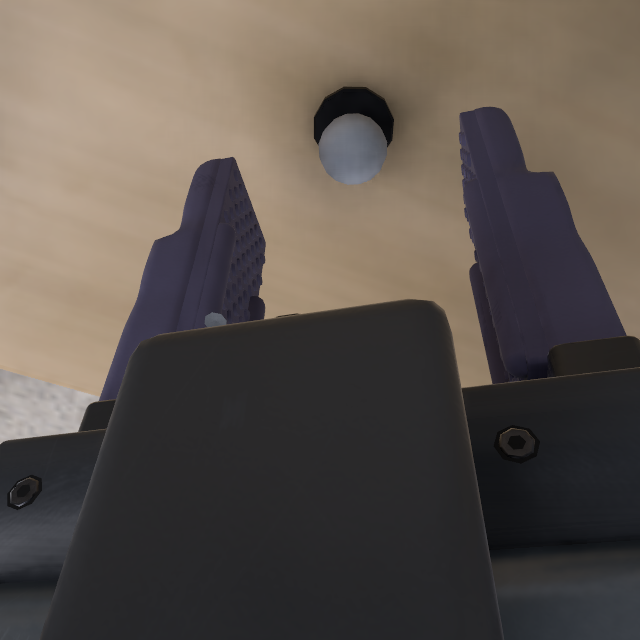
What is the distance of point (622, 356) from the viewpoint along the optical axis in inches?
3.24

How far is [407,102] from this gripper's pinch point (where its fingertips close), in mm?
40

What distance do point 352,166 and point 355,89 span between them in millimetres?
27

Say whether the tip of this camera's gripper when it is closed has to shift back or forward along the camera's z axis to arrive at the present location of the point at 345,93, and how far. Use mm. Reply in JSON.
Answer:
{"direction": "forward", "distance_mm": 19}

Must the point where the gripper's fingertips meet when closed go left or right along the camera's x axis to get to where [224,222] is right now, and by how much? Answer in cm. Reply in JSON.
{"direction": "left", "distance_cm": 2.9}

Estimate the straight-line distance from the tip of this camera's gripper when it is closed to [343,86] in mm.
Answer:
38

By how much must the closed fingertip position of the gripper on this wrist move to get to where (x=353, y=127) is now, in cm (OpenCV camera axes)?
(0.0, -1.6, 0.6)

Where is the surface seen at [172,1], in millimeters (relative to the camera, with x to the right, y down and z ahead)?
(-39, -85, 163)

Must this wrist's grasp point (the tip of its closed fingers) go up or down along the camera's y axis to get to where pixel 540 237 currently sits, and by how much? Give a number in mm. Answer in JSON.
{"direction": "down", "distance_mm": 20}

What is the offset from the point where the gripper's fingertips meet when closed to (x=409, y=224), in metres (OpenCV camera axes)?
(0.021, 0.003, 0.047)

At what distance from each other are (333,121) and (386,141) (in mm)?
15

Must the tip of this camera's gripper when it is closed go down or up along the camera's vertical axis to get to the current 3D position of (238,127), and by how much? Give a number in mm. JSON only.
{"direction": "up", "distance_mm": 23}

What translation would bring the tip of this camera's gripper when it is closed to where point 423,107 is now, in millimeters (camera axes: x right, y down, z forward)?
(21, -27, 23)

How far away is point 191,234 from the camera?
0.418 feet

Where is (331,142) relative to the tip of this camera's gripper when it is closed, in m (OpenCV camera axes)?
(-0.005, -0.012, 0.007)

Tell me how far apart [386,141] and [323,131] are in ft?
0.057

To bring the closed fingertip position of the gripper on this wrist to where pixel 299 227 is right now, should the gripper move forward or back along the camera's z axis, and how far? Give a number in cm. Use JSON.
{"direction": "forward", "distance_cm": 5.0}

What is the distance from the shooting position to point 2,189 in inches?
7.93

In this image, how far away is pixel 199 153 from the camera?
19.0 cm

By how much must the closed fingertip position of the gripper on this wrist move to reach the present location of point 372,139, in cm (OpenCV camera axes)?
(0.5, -1.3, 0.6)
